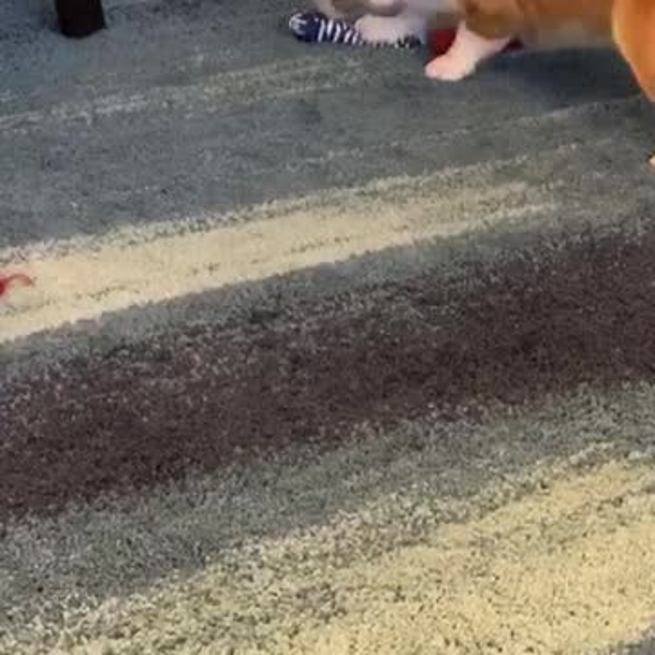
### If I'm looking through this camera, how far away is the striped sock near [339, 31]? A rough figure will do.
3.3 m

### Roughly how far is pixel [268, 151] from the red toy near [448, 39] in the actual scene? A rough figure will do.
0.4 m

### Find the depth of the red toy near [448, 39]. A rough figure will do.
3.2 m

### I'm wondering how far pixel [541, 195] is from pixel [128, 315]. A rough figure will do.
0.5 m

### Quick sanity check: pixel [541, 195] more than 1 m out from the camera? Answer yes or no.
yes

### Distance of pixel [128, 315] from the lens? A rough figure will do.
2.6 m

